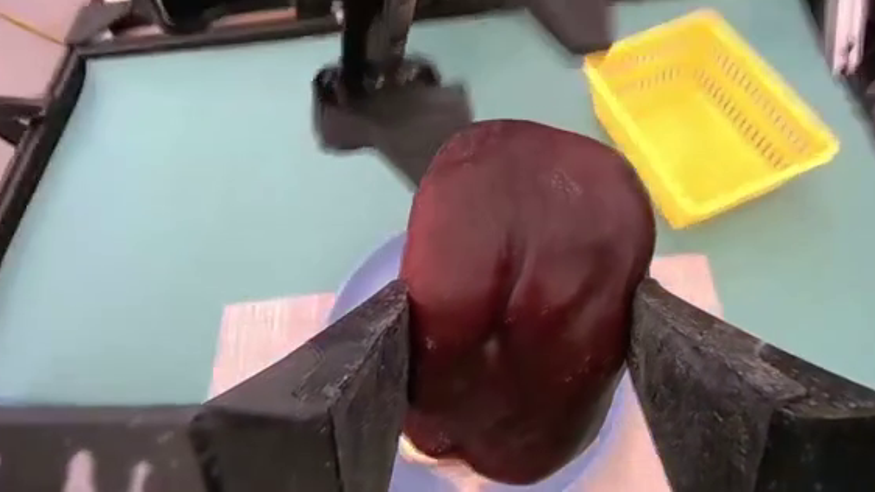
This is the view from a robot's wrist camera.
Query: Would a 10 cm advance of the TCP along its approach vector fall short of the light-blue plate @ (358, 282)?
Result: Yes.
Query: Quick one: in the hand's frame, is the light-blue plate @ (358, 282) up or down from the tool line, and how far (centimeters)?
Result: In gripper coordinates, the vertical correction needed to align with the light-blue plate @ (358, 282) is 10.5 cm down.
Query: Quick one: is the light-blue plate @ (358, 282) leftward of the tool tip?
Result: Yes.
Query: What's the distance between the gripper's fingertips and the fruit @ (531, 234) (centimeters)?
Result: The straight-line distance between the gripper tips and the fruit @ (531, 234) is 2.6 cm.
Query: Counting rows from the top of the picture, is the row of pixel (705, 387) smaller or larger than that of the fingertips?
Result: The row number is larger for pixel (705, 387).
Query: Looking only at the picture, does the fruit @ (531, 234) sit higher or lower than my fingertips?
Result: In the picture, the fruit @ (531, 234) appears higher than the fingertips.
